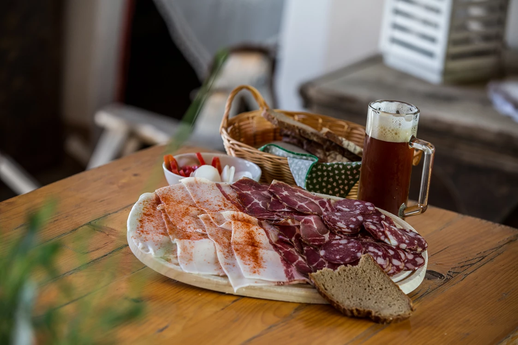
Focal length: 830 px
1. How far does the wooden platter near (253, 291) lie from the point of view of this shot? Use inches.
The wooden platter near (253, 291) sits about 39.9 inches away.
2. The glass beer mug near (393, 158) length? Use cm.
Maybe 16.4 centimetres.
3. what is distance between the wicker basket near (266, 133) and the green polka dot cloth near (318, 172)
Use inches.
roughly 9.1 inches
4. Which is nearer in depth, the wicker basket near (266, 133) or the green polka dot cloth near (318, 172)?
The green polka dot cloth is closest.
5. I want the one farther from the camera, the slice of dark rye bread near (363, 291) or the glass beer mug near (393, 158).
the glass beer mug
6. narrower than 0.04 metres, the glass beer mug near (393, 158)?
No
